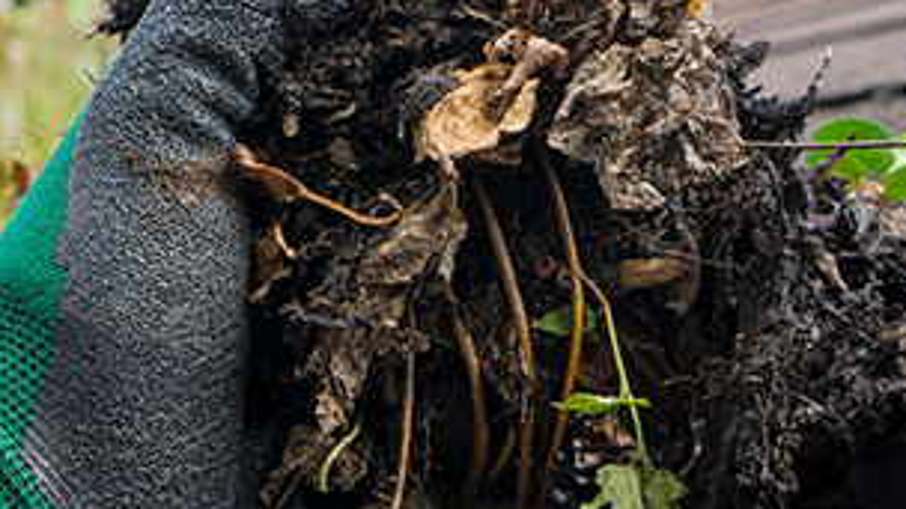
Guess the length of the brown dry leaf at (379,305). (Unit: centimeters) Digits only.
6.5

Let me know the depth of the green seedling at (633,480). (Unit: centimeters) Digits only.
41.5

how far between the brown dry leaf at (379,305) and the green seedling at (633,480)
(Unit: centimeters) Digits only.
6.2

